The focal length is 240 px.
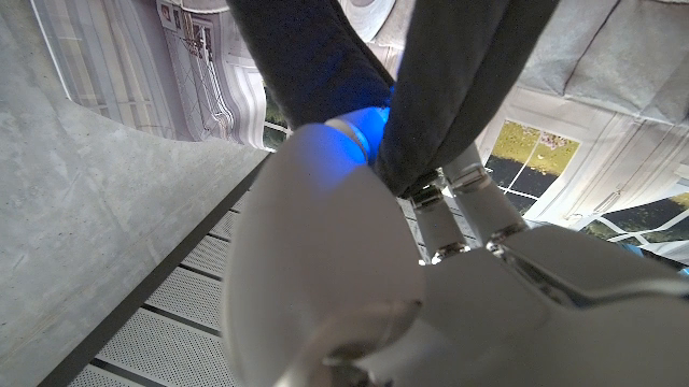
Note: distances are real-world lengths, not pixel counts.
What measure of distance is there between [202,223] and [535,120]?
1.48 meters

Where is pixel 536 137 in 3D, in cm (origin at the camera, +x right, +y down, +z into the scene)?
(38.9, -12.8, 48.6)

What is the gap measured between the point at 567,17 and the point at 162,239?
4.898ft

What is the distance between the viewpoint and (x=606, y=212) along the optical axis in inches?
20.08

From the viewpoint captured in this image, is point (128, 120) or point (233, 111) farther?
point (128, 120)

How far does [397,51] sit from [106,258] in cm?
117.1

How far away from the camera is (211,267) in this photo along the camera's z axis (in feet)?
3.85

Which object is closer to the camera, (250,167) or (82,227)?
(82,227)

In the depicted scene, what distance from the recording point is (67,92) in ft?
2.04

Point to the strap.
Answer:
[452, 97]

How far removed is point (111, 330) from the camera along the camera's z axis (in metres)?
0.92

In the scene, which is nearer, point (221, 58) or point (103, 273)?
point (221, 58)

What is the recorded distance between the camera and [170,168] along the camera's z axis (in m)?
1.05

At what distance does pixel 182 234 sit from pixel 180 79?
2.849 ft

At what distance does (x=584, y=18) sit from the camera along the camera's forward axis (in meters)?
0.41

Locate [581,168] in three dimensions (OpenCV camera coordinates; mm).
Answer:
(486, -70, 491)

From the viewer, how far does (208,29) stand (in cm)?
50.5

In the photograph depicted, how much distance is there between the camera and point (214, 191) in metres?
1.40
